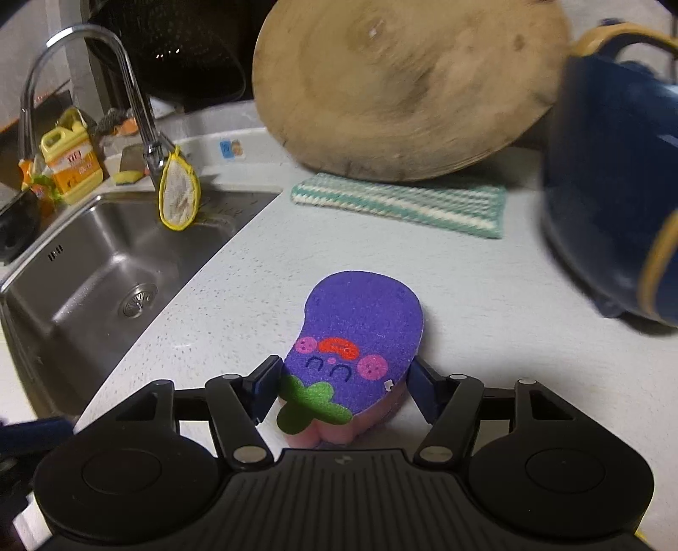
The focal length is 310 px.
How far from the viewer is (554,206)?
0.201 m

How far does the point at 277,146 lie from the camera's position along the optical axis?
0.460 meters

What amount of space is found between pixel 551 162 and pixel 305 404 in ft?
0.802

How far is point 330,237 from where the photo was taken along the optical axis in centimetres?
30.4

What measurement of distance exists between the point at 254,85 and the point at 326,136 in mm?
152

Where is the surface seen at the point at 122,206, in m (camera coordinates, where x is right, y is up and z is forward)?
(-0.521, 0.187, 0.600)

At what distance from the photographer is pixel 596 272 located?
17.1 cm

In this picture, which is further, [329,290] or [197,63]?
[197,63]

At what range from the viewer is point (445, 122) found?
0.275 meters

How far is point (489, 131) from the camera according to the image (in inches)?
10.12

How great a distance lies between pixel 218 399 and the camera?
80mm

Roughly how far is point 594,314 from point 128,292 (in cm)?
84.2

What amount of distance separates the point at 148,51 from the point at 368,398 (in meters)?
0.671

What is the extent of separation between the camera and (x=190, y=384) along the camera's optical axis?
0.646 feet

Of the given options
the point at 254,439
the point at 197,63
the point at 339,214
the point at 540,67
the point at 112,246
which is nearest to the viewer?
the point at 254,439

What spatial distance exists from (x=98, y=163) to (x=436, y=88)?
0.893m

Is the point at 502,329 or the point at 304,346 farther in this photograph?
the point at 502,329

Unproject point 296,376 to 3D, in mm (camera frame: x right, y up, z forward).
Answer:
(-19, -38, 128)

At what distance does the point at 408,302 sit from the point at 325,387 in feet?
0.191

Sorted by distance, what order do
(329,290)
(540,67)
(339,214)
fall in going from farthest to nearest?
(339,214), (540,67), (329,290)

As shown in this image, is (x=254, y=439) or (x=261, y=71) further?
(x=261, y=71)

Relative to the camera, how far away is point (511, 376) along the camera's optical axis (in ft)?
0.572

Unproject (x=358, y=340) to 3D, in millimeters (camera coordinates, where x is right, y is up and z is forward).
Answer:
(7, -25, 138)
